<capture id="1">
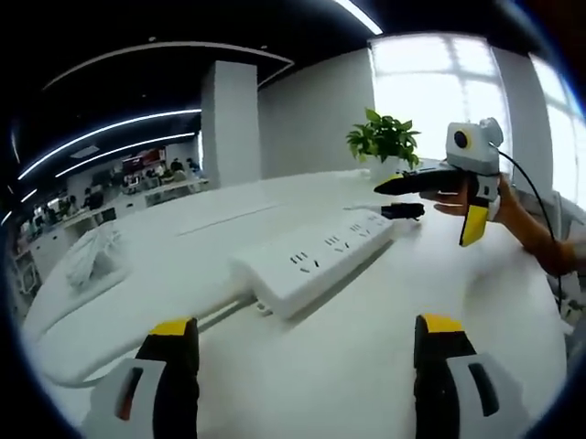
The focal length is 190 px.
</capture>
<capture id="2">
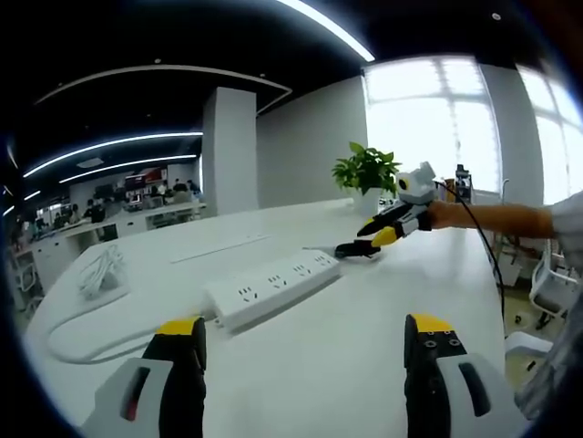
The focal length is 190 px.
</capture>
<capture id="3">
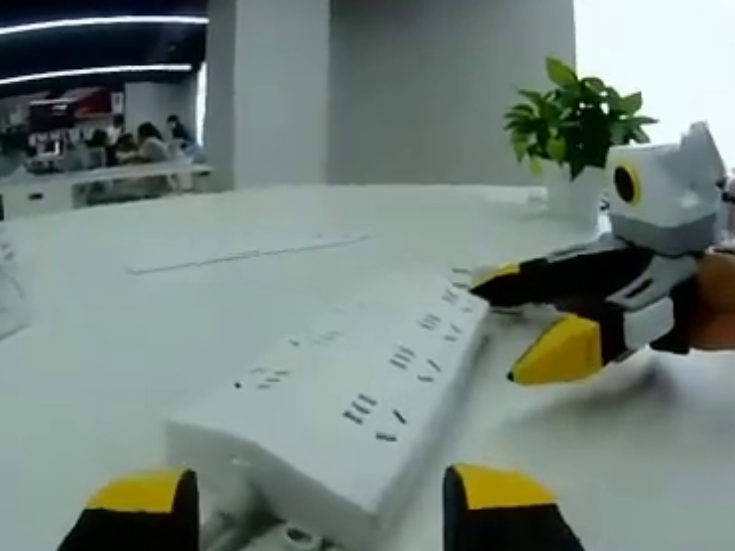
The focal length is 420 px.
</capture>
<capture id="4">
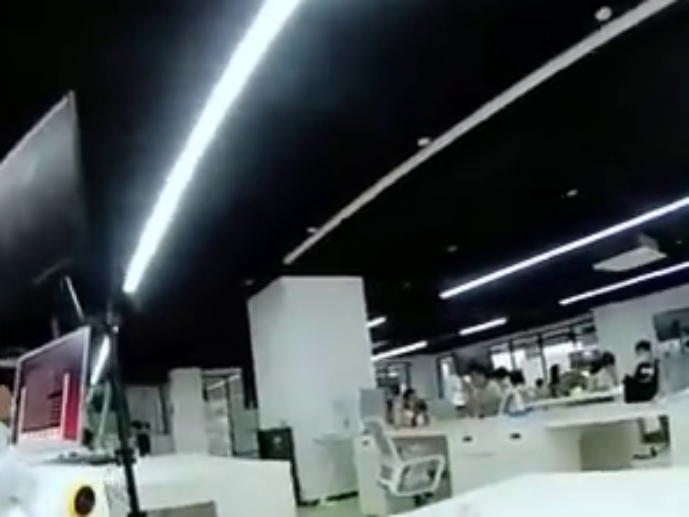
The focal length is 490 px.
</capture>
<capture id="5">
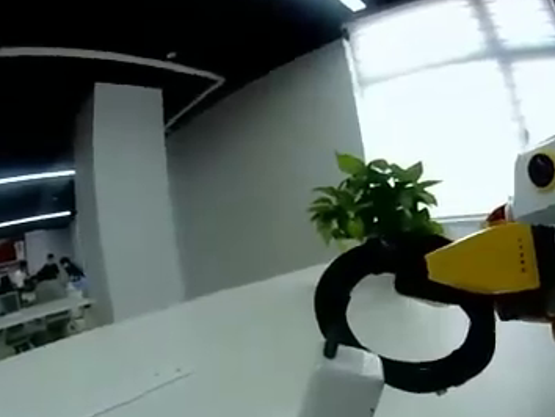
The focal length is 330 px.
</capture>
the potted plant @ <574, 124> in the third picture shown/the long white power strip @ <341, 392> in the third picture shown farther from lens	The potted plant.
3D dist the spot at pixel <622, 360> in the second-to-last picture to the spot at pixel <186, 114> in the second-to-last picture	186.7 inches.
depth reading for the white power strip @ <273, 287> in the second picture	9.1 inches.
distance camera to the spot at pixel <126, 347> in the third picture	9.4 inches.
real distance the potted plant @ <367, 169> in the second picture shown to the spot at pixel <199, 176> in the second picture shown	203.5 inches.
